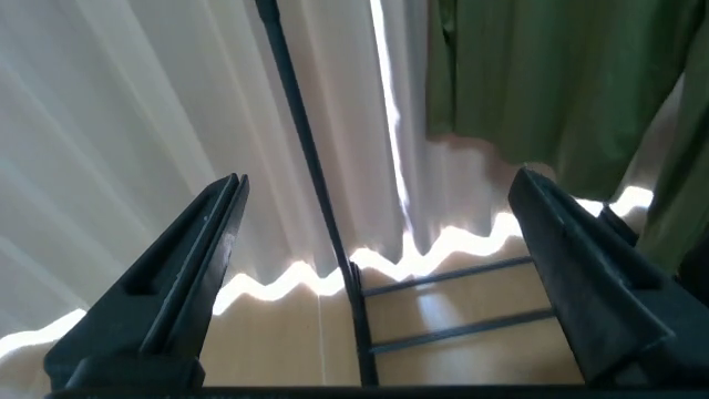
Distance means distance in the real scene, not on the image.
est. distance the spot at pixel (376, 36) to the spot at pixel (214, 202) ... 59.2 cm.
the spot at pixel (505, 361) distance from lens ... 79.6 cm.
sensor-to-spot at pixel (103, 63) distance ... 65.4 cm.
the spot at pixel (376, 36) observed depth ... 64.3 cm.
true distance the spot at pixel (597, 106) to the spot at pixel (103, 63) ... 81.5 cm.
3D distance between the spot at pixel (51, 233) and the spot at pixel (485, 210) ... 107.7 cm.
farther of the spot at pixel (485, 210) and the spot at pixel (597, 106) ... The spot at pixel (485, 210).
